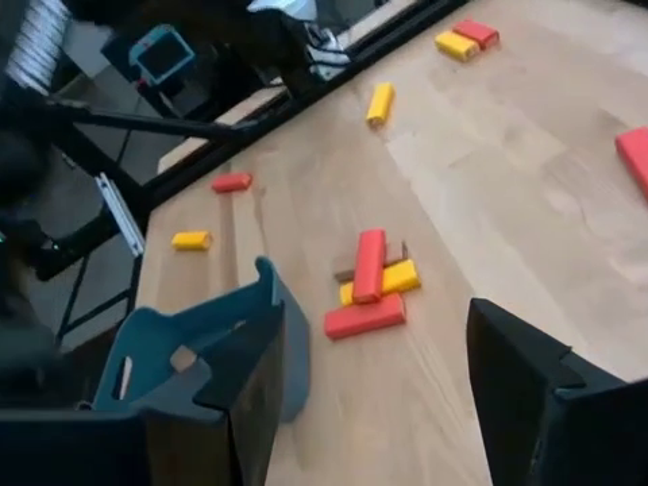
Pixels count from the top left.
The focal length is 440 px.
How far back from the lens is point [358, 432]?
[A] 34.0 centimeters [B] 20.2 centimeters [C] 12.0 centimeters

A

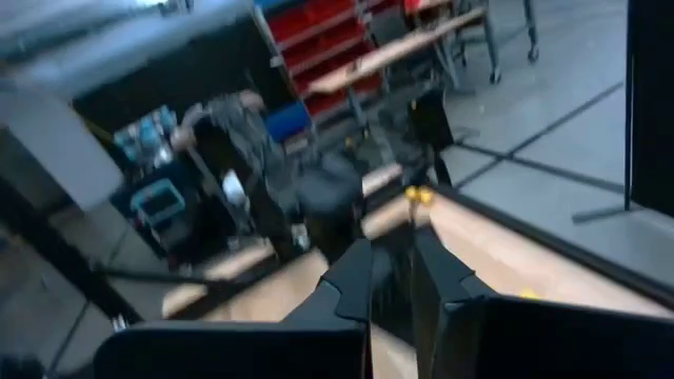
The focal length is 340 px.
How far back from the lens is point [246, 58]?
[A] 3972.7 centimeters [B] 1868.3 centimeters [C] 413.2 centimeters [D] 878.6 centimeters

C

